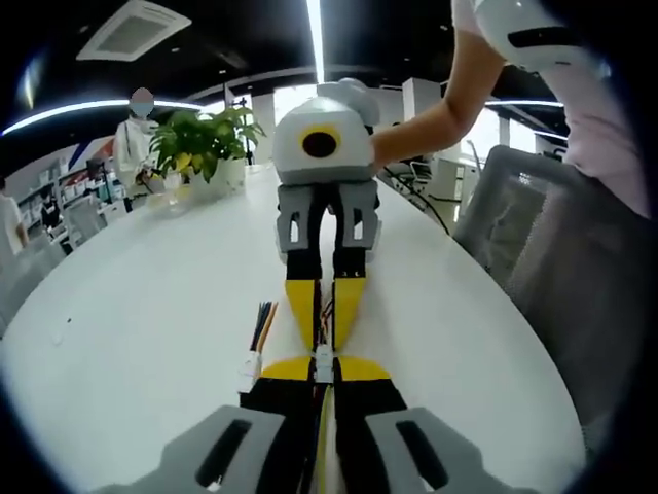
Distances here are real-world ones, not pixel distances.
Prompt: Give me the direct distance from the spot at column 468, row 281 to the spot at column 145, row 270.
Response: 17.9 inches

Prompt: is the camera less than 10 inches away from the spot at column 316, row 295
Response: yes

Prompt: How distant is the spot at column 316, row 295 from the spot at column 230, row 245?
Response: I get 8.4 inches.

